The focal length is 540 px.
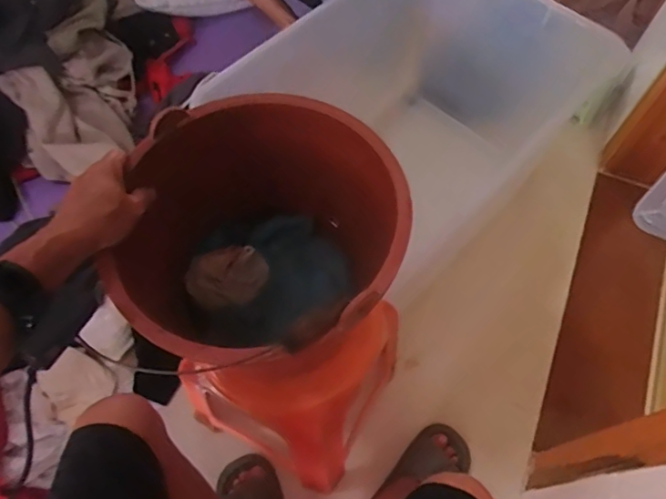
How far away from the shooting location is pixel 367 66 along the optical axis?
132.2 cm

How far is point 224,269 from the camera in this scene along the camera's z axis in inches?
28.99

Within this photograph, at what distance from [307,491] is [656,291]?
3.023 feet

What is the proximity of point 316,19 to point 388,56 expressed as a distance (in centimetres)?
29.4

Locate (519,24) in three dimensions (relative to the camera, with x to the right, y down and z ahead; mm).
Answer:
(429, -519, 1233)

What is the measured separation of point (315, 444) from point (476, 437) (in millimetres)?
485

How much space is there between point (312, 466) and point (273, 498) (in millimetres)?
164

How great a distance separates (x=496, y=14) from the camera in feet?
4.107

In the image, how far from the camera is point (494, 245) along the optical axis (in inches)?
53.07

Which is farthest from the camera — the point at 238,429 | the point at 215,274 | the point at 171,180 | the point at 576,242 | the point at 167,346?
the point at 576,242

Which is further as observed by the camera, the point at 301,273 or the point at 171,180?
the point at 301,273

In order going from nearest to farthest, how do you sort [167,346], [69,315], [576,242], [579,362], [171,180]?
[69,315]
[167,346]
[171,180]
[579,362]
[576,242]

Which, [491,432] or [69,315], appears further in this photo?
[491,432]

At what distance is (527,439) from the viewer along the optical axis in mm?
1139

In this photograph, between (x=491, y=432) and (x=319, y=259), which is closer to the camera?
(x=319, y=259)

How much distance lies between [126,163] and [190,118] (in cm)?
9.3

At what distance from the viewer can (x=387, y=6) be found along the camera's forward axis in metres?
1.225

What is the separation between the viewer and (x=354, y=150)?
29.85 inches

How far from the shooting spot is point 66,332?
0.456 metres

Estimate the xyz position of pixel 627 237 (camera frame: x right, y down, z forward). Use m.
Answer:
(0.735, -0.031, 1.340)

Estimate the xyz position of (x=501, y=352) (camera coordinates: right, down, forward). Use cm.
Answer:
(38.4, 23.5, 122.1)

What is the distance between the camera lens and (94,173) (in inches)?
21.80

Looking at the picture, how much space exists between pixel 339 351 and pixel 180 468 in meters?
0.304
